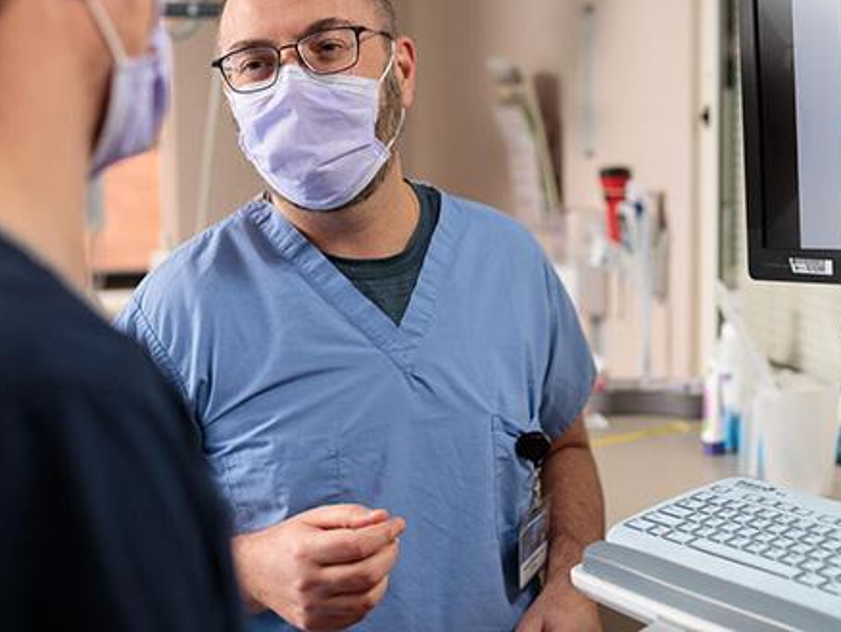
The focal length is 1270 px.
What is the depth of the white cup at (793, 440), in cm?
172.0
